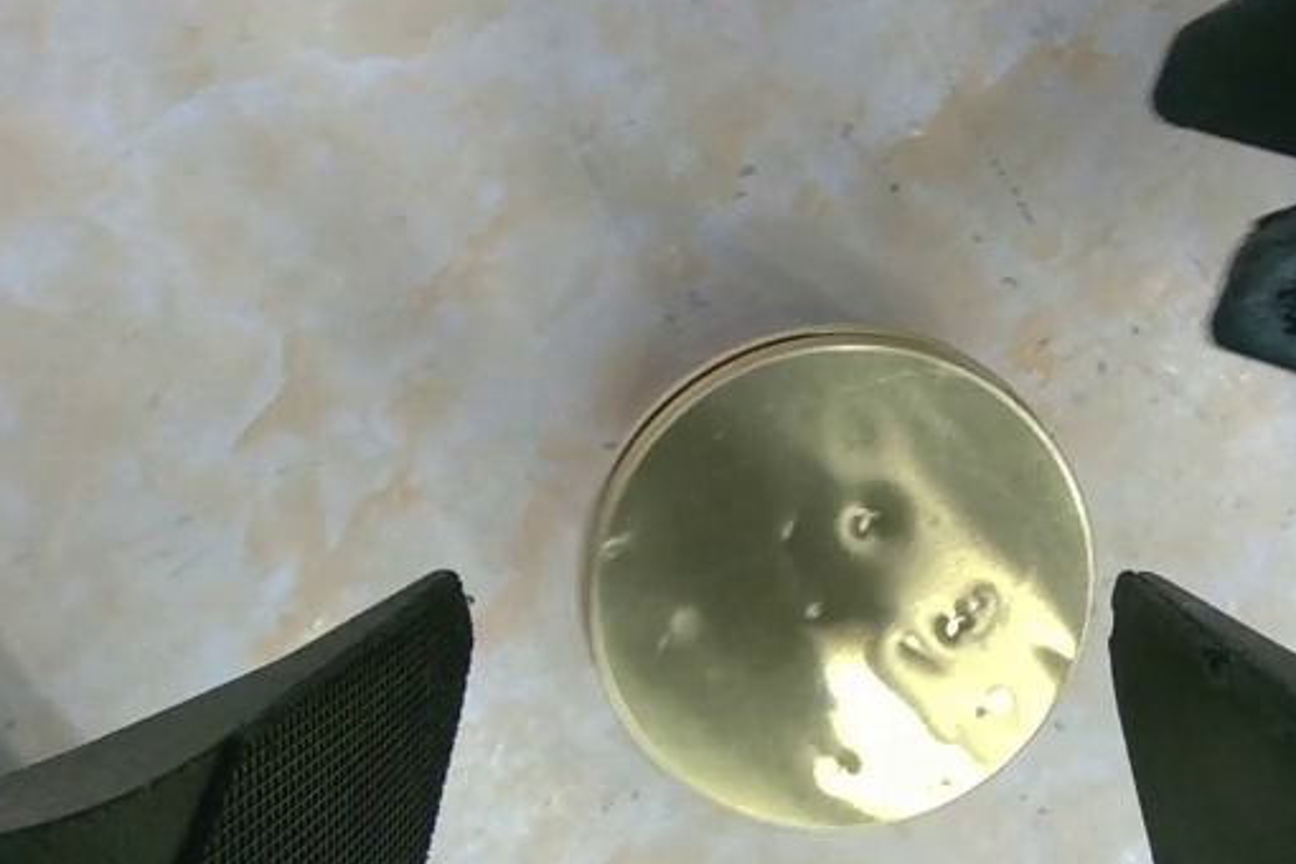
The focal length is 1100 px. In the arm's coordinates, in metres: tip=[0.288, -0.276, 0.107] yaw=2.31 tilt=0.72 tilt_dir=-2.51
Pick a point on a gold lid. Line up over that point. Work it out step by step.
Gold lid: pixel (842, 547)
Spot straight below the gripper: (776, 563)
Gap right in the picture ≈ 0.010 m
Gap up in the picture ≈ 0.003 m
Picture right, in the arm's axes = (cos(yaw), sin(yaw)) = (cos(2.31), sin(2.31)) = (-0.674, 0.739)
Picture up, in the arm's axes = (-sin(yaw), cos(yaw)) = (-0.739, -0.674)
Move = gap right × picture right + gap up × picture up = 0.010 × (-0.674, 0.739) + 0.003 × (-0.739, -0.674) = (-0.009, 0.005) m
Target = tip + move = (0.288, -0.276) + (-0.009, 0.005) = (0.279, -0.271) m
Distance to move = √((-0.009)² + 0.005²) = 0.010 m
Lined up to begin with (within 0.02 m)? 0.010 < 0.02, so yes
